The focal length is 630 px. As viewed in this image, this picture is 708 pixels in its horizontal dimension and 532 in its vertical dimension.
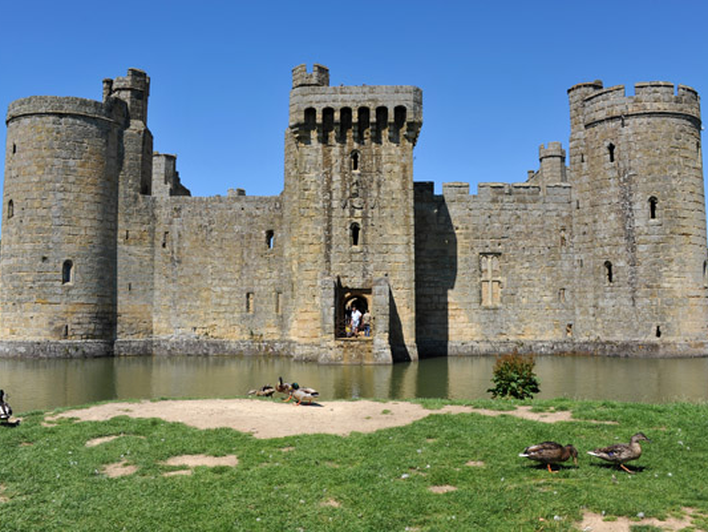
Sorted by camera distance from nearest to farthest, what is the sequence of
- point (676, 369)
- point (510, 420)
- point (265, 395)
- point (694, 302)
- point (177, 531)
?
point (177, 531)
point (510, 420)
point (265, 395)
point (676, 369)
point (694, 302)

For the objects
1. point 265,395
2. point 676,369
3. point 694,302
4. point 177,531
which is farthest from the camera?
point 694,302

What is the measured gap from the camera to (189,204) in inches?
1146

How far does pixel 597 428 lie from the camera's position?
9638 millimetres

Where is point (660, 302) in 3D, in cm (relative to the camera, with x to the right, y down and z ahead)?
(1258, 150, 2598)

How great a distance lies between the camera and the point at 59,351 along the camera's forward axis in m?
25.8

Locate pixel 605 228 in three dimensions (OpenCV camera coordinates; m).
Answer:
(10.78, -1.63, 27.16)

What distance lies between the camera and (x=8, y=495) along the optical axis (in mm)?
6878

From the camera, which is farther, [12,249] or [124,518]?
[12,249]

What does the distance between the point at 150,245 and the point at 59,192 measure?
448 cm

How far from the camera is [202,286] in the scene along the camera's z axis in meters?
28.8

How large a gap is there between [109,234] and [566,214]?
2044 centimetres

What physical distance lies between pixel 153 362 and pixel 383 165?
1242 centimetres

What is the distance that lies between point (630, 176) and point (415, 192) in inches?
355

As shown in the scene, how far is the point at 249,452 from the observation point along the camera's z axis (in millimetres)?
8624

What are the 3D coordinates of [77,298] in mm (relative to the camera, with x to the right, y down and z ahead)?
(-11742, 1382, 26614)

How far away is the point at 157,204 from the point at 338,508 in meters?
24.9

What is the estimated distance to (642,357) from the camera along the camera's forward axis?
25937 millimetres

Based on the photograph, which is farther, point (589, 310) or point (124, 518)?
point (589, 310)

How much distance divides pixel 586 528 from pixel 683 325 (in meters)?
22.9

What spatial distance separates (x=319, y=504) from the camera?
21.6ft

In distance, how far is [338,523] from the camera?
6.06 metres

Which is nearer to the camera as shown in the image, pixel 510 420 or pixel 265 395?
pixel 510 420
